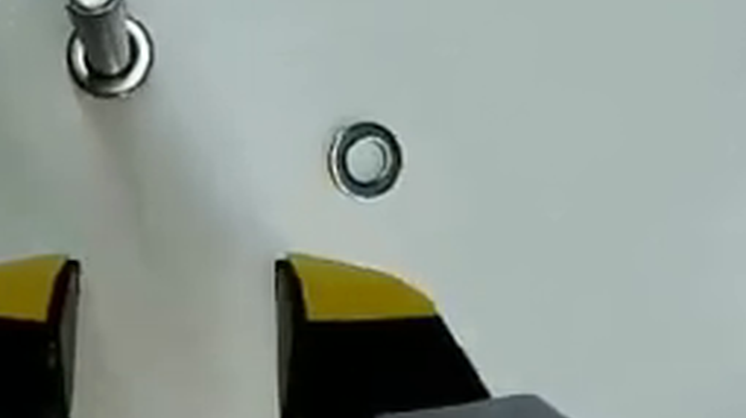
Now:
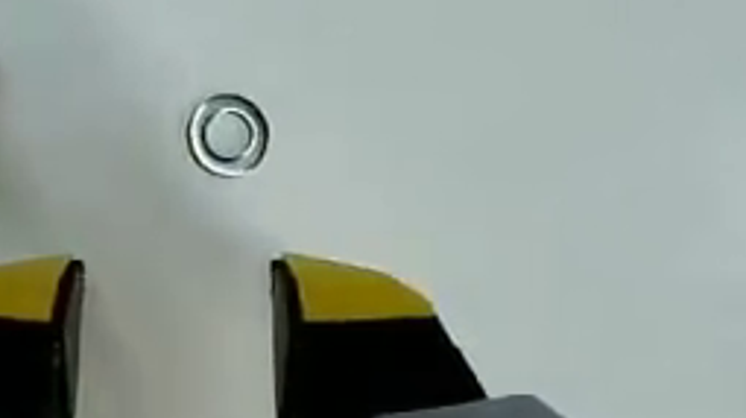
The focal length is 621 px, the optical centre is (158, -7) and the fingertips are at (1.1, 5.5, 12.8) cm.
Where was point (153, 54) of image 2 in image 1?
[295, 71]
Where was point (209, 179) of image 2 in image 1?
[340, 199]
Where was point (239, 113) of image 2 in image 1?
[378, 141]
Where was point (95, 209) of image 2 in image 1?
[233, 219]
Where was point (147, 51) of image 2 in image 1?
[290, 68]
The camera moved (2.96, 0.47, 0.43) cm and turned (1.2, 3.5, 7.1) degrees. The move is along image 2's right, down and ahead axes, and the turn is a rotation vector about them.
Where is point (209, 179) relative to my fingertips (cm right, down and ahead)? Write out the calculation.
Match in image 1: (340, 199)
Lens distortion: too large to triangulate
Estimated depth: about 13.7 cm
Right of the camera: about 1.2 cm
Down from the camera: about 4.3 cm
Offset = (right, down, depth) - fingertips = (1.2, 4.3, 13.7) - (1.1, 5.5, 12.8) = (0.1, -1.2, 0.9) cm
Would closing now pinch that exact spot? maybe
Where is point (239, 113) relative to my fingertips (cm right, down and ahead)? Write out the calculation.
Match in image 1: (378, 141)
Lens distortion: too large to triangulate
Estimated depth: about 14.3 cm
Right of the camera = (x - centre x) * depth / focal length = (239 - 158) * 14.3 / 621 = 1.9 cm
Down from the camera = (y - centre y) * depth / focal length = (113 - (-7)) * 14.3 / 621 = 2.8 cm
Offset = (right, down, depth) - fingertips = (1.9, 2.8, 14.3) - (1.1, 5.5, 12.8) = (0.8, -2.7, 1.5) cm
Would closing now pinch that exact spot? no
